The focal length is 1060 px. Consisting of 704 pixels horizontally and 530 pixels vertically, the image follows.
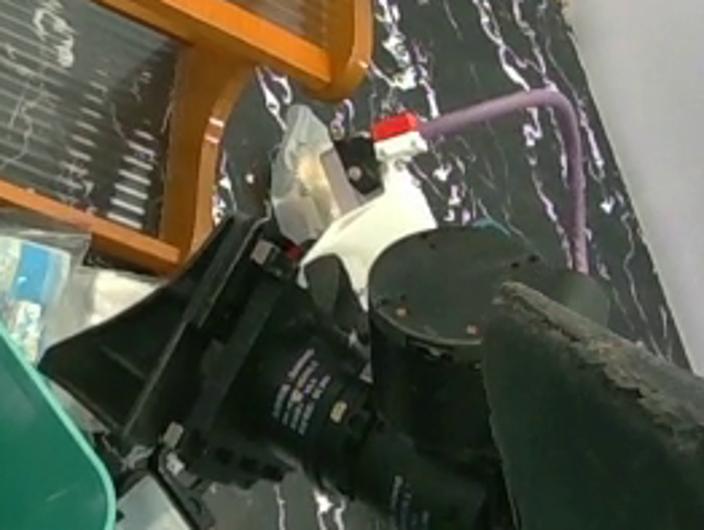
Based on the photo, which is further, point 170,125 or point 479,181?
point 479,181

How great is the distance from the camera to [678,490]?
0.098 meters

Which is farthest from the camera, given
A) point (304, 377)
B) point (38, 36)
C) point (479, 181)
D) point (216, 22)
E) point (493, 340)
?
point (479, 181)

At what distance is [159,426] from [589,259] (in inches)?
20.43

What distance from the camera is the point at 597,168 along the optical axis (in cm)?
92.7

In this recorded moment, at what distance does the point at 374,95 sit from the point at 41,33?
26.6 centimetres

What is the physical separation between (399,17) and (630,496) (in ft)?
2.484

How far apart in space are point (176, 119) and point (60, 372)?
0.217m

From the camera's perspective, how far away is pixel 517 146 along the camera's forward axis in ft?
2.821

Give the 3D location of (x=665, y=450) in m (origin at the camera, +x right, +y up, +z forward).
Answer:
(0.027, -0.016, 0.100)

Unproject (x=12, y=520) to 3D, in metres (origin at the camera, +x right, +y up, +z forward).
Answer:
(-0.136, -0.102, 0.415)

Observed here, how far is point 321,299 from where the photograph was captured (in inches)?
16.30

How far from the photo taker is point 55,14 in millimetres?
604

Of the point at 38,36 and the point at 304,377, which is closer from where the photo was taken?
the point at 304,377

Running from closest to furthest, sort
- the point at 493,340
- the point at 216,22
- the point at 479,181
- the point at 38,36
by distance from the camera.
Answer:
the point at 493,340, the point at 216,22, the point at 38,36, the point at 479,181

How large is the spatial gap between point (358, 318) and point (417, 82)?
431 mm

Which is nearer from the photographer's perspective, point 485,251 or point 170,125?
point 485,251

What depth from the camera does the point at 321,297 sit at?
16.33 inches

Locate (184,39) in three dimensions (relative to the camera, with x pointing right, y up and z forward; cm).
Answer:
(-10.5, 14.1, 64.5)

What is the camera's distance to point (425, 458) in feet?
1.198

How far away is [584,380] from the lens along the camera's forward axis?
0.118 metres

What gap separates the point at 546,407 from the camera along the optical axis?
129mm
